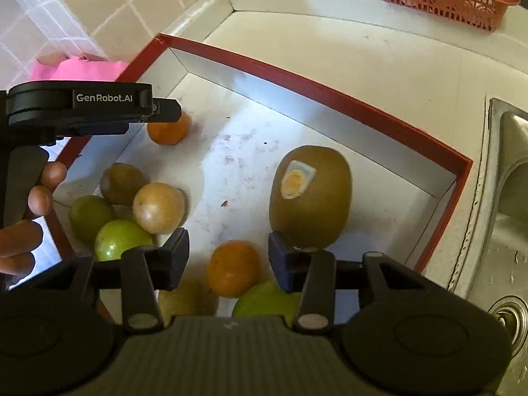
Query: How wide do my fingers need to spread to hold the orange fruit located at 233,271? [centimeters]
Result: 3.5 centimetres
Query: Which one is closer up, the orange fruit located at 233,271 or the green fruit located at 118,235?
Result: The orange fruit
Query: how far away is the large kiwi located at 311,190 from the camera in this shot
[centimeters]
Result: 15.7 centimetres
